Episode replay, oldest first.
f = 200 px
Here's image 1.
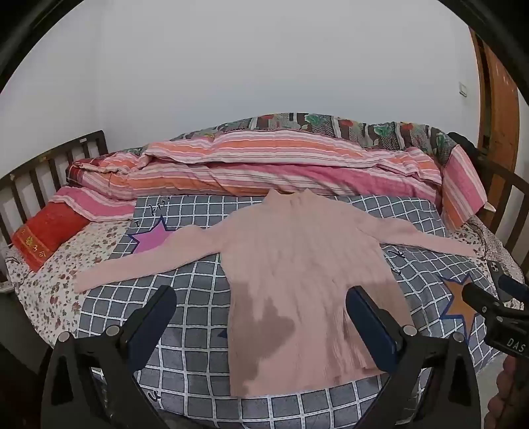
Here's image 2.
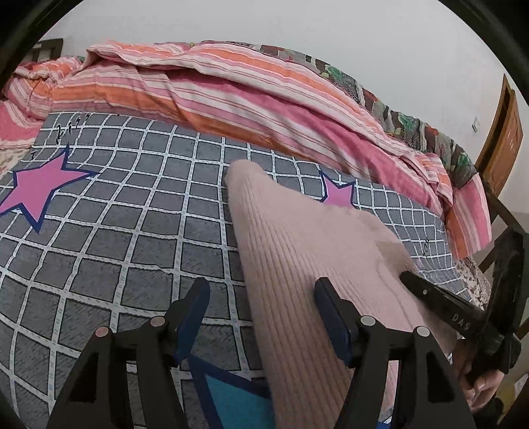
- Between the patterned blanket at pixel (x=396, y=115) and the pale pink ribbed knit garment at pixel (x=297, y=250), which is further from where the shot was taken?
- The patterned blanket is deeper.
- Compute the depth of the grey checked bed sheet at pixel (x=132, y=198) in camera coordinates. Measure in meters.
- The grey checked bed sheet at pixel (x=132, y=198) sits about 0.190 meters away.
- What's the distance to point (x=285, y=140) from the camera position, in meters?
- The camera is 0.341 meters from point (x=285, y=140).
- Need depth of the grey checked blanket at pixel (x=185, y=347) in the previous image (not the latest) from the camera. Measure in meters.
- I'd estimate 0.261 meters.
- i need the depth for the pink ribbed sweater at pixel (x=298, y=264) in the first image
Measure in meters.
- Depth: 0.395 meters.
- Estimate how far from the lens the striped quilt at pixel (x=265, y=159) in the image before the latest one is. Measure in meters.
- About 0.573 meters.
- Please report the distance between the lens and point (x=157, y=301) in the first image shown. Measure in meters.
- Somewhere near 0.087 meters.
